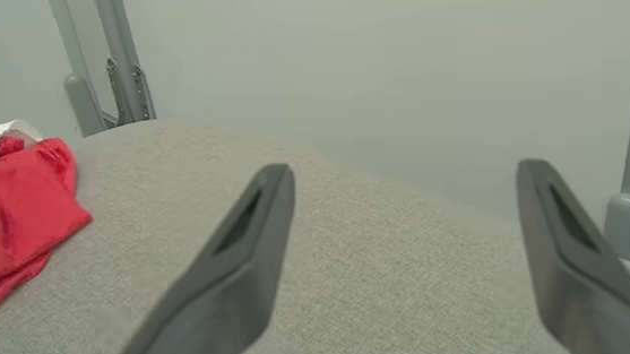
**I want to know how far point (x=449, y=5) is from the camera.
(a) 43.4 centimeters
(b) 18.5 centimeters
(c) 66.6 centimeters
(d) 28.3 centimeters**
(c) 66.6 centimeters

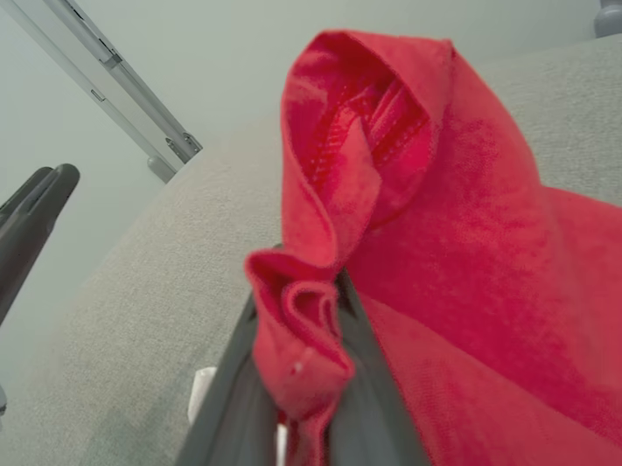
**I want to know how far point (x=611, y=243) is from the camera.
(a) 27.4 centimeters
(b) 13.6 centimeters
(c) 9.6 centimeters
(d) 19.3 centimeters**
(d) 19.3 centimeters

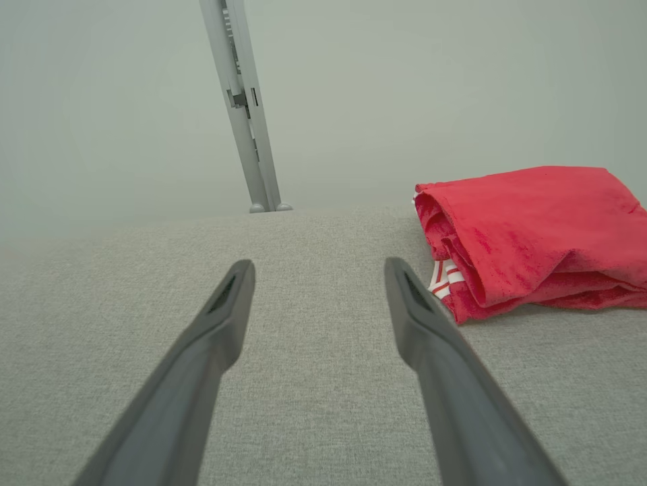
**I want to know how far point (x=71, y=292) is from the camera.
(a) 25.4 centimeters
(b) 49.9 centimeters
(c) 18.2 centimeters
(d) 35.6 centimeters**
(d) 35.6 centimeters

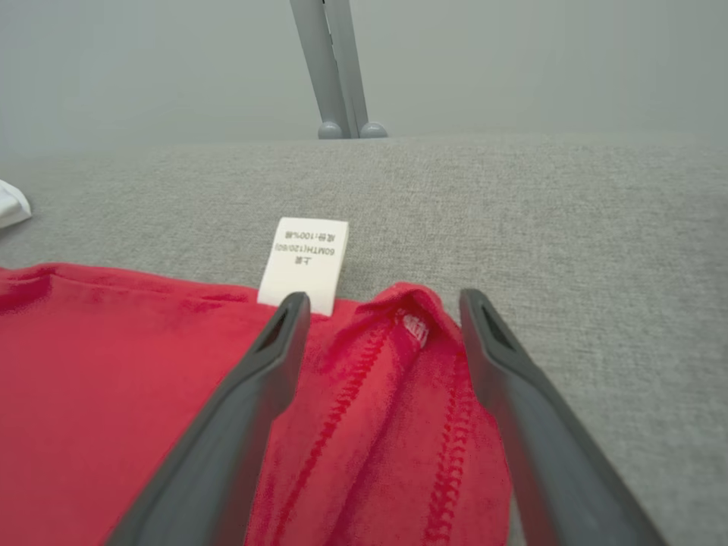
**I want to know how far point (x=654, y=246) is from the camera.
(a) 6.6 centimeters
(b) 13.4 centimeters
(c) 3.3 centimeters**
(b) 13.4 centimeters

